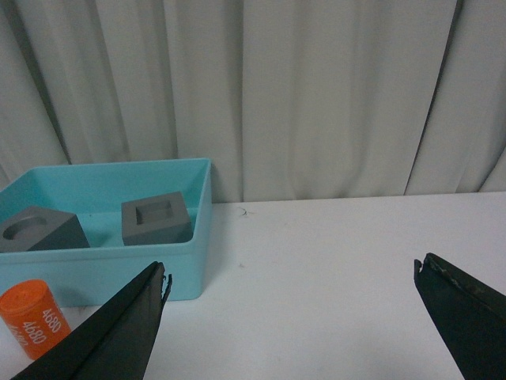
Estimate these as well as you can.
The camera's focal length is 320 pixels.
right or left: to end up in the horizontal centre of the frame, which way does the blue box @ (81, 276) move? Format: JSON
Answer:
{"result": "right"}
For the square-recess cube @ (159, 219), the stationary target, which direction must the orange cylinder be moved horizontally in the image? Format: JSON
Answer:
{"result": "right"}
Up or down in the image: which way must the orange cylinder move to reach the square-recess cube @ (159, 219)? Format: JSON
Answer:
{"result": "up"}
